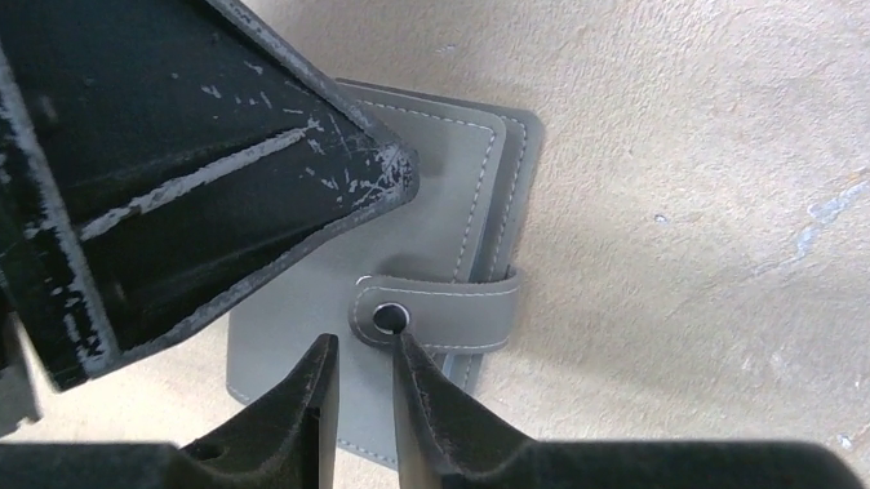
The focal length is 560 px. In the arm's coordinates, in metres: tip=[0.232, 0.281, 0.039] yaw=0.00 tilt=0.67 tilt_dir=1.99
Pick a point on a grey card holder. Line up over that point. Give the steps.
Grey card holder: at (418, 266)
Spot straight below the gripper: (374, 333)
Gap right in the picture ~ 0.010 m
Gap up in the picture ~ 0.018 m
Picture right, in the arm's axes = (cos(yaw), sin(yaw)) = (cos(0.00), sin(0.00)) = (1.000, 0.000)
Picture up, in the arm's axes = (-sin(yaw), cos(yaw)) = (0.000, 1.000)
Move = gap right * picture right + gap up * picture up = 0.010 * (1.000, 0.000) + 0.018 * (0.000, 1.000) = (0.010, 0.018) m
New position = tip + move = (0.232, 0.281) + (0.010, 0.018) = (0.242, 0.299) m
Length of the move = sqrt(0.010**2 + 0.018**2) = 0.021 m
Lined up before moving (within 0.02 m)? 0.021 >= 0.02, so no
